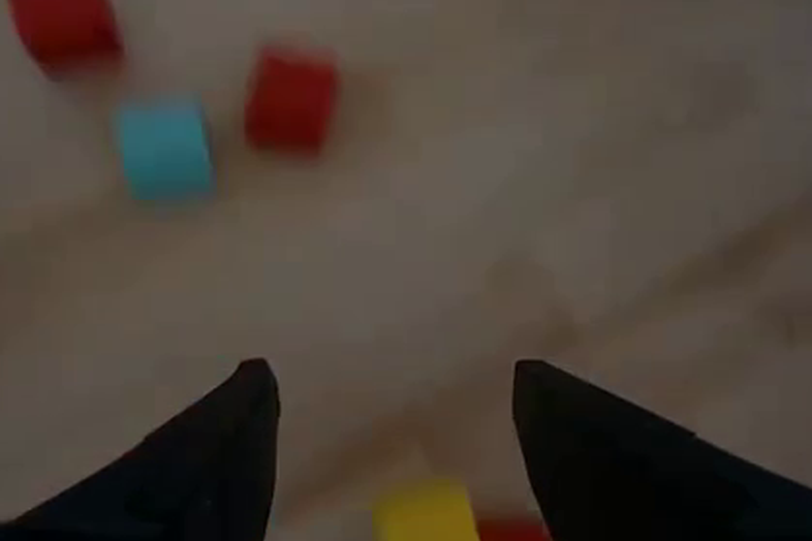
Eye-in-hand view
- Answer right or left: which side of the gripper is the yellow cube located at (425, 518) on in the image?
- right
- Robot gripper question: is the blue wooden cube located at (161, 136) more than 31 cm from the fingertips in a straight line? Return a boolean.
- false
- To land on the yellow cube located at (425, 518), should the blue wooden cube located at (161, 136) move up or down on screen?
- down
